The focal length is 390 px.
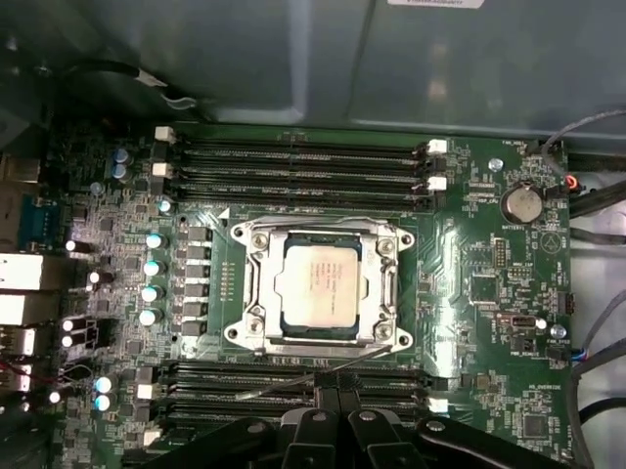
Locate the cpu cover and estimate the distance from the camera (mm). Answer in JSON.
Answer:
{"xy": [319, 238], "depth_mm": 217}

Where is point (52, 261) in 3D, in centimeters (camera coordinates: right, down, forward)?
(-13.1, 1.1, 19.3)

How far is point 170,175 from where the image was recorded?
0.680 ft

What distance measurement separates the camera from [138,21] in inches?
5.67

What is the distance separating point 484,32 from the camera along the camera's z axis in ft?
0.447

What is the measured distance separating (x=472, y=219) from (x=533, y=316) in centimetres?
6.1

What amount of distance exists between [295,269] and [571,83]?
154mm

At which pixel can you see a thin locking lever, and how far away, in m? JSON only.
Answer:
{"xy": [308, 376], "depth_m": 0.208}

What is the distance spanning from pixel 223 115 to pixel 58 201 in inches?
4.14

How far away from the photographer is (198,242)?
0.215 m

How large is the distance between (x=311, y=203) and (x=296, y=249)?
0.091ft

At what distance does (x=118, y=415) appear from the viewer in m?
0.207

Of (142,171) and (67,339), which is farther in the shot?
(142,171)

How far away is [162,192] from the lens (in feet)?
0.658

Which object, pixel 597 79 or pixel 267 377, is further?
pixel 267 377

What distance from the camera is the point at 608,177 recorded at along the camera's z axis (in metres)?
0.242

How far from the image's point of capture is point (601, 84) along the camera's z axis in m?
0.167

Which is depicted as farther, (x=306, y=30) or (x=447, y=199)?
(x=447, y=199)

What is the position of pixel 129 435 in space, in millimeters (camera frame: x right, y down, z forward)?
(-99, 105, 206)
